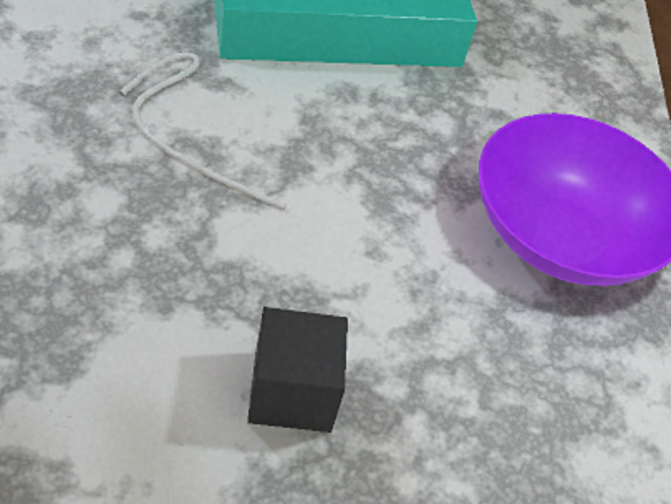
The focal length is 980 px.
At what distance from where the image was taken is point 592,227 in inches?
36.24

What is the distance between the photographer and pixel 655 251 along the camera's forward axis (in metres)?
0.879

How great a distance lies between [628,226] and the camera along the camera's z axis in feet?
3.012

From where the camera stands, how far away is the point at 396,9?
98.7 centimetres

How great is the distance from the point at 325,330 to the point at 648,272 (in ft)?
0.949

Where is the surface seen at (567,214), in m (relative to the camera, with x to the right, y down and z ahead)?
(0.221, -0.036, 0.926)

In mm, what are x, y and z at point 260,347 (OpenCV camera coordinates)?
(-53, 68, 709)

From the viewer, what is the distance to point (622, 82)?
1.075 m

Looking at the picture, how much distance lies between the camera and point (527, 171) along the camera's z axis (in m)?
0.937

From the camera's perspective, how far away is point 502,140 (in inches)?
35.85

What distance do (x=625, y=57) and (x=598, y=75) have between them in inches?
2.17

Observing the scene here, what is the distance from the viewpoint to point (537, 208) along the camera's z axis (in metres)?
0.926
